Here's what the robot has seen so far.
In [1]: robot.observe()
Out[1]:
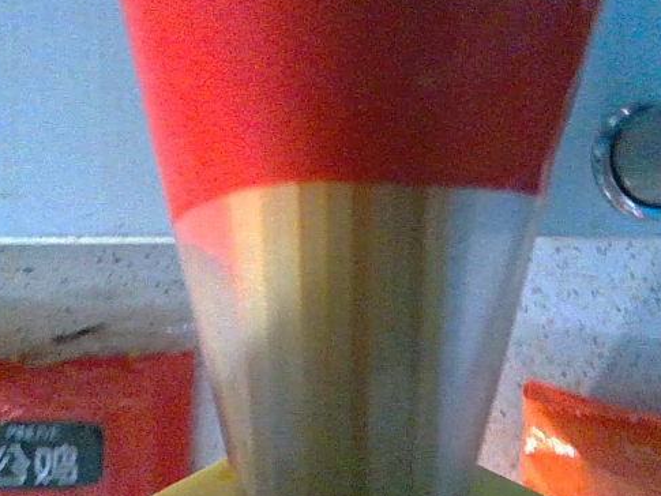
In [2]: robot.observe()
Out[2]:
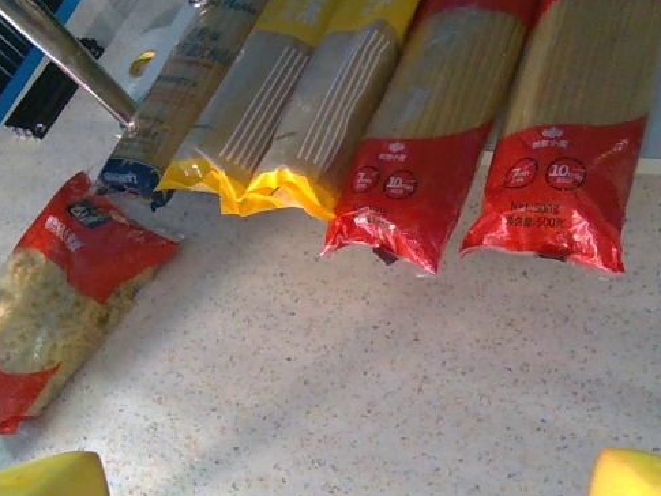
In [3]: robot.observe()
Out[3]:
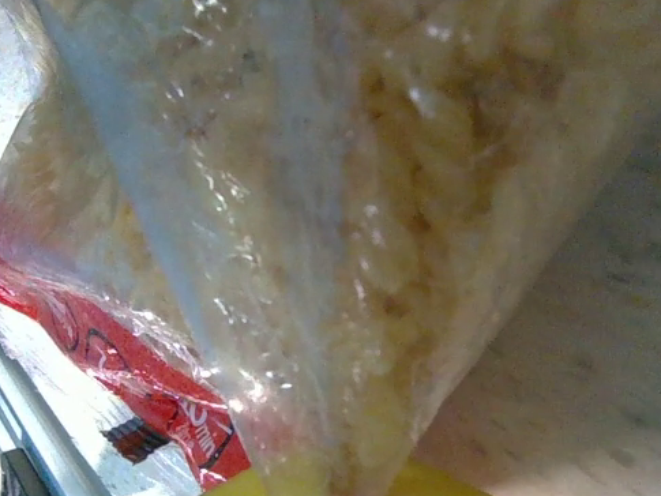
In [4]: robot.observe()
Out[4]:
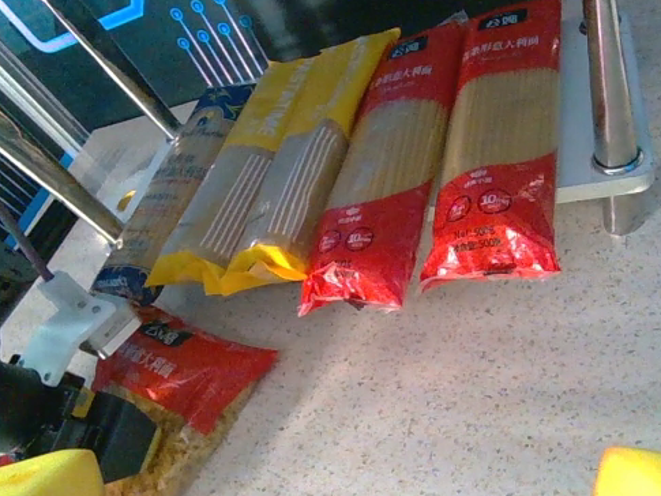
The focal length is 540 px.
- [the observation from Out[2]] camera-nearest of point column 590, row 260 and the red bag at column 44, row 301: Point column 590, row 260.
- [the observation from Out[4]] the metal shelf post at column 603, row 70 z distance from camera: 29.6 cm.
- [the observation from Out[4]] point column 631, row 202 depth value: 36.2 cm.
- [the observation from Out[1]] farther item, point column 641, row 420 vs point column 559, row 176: Point column 641, row 420.
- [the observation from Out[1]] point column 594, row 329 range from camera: 20.5 cm.
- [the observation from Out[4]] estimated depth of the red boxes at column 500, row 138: 36.8 cm.
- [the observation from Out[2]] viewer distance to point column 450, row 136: 32.9 cm.
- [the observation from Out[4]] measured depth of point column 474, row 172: 34.5 cm.
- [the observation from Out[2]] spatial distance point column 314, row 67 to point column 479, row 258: 18.2 cm.
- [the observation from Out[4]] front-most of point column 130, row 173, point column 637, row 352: Point column 637, row 352.
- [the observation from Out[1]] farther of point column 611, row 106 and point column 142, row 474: Point column 142, row 474.
